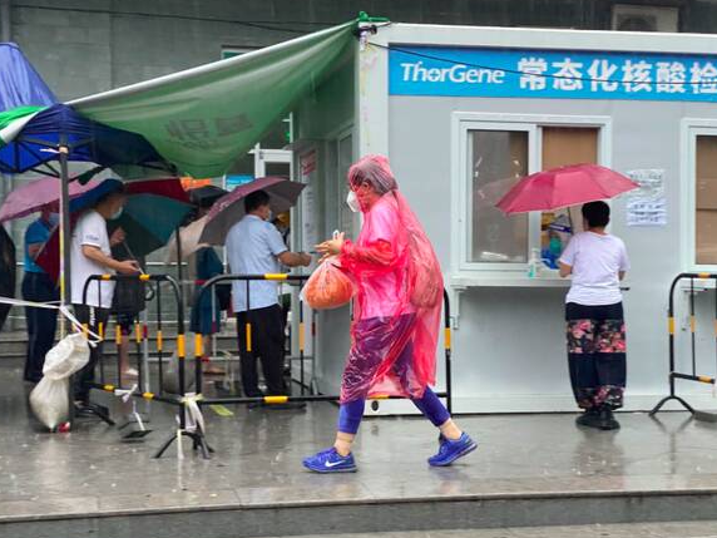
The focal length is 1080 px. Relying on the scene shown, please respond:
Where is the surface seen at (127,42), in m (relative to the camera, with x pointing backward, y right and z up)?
(-14.34, -3.09, 3.03)

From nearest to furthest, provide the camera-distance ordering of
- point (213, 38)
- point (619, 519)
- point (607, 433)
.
point (619, 519)
point (607, 433)
point (213, 38)

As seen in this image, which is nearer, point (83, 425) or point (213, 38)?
point (83, 425)

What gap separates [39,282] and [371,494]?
543 centimetres

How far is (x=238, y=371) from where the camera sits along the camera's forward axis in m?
11.0

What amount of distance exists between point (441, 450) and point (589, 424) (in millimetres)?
1965

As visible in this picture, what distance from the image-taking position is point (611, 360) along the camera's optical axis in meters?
8.05

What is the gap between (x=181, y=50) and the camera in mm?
14484

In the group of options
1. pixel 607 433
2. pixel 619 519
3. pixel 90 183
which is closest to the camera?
pixel 619 519

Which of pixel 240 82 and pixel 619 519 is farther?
pixel 240 82

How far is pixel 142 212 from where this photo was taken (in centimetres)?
1008

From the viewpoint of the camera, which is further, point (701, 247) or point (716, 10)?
point (716, 10)

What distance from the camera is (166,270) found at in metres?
13.7

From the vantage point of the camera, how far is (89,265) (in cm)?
837

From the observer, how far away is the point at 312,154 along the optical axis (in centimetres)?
1021

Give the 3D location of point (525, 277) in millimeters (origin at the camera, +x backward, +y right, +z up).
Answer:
(-8605, 1338, -70)

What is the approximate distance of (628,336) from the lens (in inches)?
347

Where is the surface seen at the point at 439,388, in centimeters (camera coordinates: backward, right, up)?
(-854, 64, -95)

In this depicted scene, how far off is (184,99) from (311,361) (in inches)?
125

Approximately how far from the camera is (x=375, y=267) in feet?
20.5

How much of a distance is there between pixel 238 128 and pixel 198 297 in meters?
1.65

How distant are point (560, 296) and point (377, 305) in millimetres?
2893

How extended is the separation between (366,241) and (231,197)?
2979 millimetres
